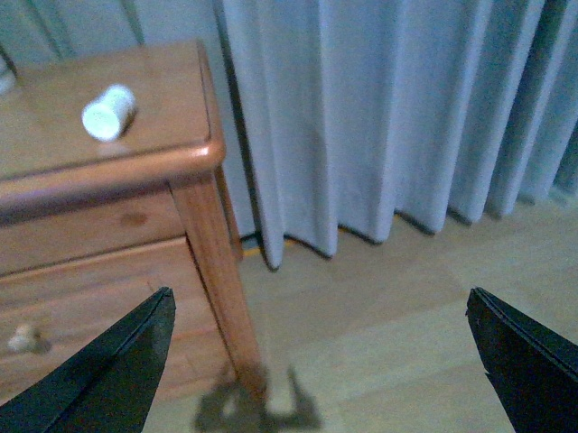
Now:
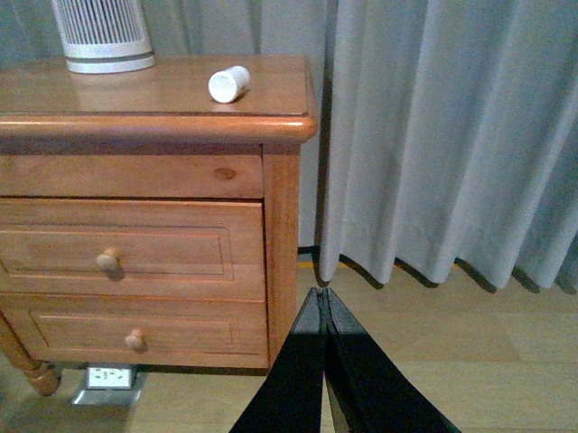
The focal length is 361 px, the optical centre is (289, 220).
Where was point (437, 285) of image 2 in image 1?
[382, 242]
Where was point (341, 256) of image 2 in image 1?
[286, 236]
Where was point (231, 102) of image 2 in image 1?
[118, 138]
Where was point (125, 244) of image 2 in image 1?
[40, 316]
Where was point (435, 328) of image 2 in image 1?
[388, 285]
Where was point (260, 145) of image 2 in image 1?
[166, 183]
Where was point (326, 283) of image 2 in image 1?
[276, 269]
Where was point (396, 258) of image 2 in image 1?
[339, 225]
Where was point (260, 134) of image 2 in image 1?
[162, 174]
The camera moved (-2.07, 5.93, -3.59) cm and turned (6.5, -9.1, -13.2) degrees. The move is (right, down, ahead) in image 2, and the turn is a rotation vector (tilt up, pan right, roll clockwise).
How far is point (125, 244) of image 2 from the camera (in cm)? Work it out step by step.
Same point in image 1: (40, 316)
Lens distortion: small
Without the rotation = (40, 316) rotated by (-6.5, 9.1, 13.2) degrees = (93, 300)
Disparity in y = 300 − 244 = 56 px
Pixels from centre = 300 − 220 = 80 px
Depth = (focal length × move down − pixels from centre × move ahead) / disparity = (361 × 5.93 − 80 × (-3.59)) / 56 = (2140.73 − (-287.2)) / 56 = 2427.93 / 56 = 43.4 cm
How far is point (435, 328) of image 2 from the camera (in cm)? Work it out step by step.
Same point in image 1: (388, 285)
Lens distortion: small
Without the rotation = (388, 285) rotated by (-6.5, 9.1, 13.2) degrees = (432, 363)
Disparity in y = 363 − 328 = 35 px
Pixels from centre = 363 − 220 = 143 px
Depth = (focal length × move down − pixels from centre × move ahead) / disparity = (361 × 5.93 − 143 × (-3.59)) / 35 = (2140.73 − (-513.37)) / 35 = 2654.1 / 35 = 75.8 cm
